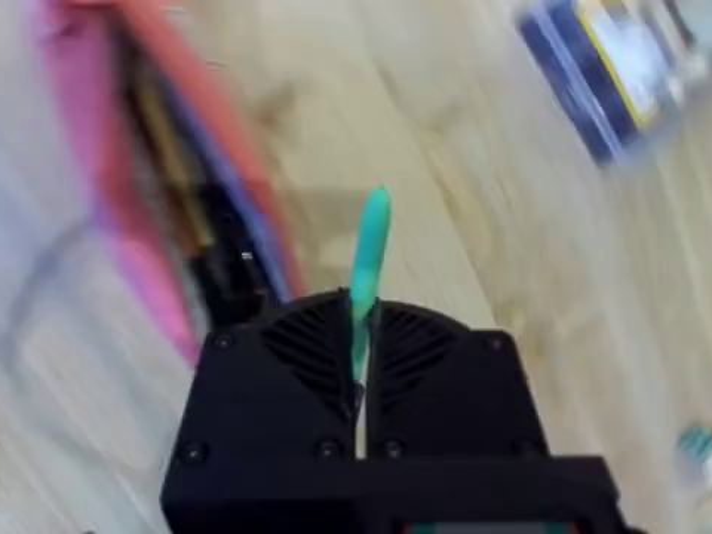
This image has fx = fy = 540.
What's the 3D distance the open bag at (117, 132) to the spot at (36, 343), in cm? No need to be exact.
The distance is about 16 cm.
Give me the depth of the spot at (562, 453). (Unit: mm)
It's about 462 mm away.
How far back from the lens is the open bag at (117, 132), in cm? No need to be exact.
I'd say 24 cm.
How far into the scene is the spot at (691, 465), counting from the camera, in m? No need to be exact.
Close to 0.49 m.
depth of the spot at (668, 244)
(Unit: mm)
Close to 461 mm.
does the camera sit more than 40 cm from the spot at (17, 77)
no
